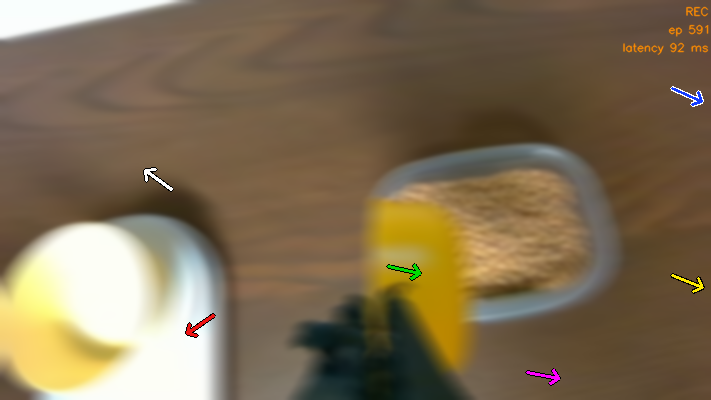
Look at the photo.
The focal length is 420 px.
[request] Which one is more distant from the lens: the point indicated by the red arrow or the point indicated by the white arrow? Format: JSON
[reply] {"estimate": "point indicated by the white arrow"}
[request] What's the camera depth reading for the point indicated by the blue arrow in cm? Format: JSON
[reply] {"estimate_cm": 37.8}
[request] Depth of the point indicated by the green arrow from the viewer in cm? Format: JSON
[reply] {"estimate_cm": 12.1}
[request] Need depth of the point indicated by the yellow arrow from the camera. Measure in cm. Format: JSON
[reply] {"estimate_cm": 33.5}
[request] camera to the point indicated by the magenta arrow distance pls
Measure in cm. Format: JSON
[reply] {"estimate_cm": 33.2}
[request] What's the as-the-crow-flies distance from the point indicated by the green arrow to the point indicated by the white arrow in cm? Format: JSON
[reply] {"estimate_cm": 38.8}
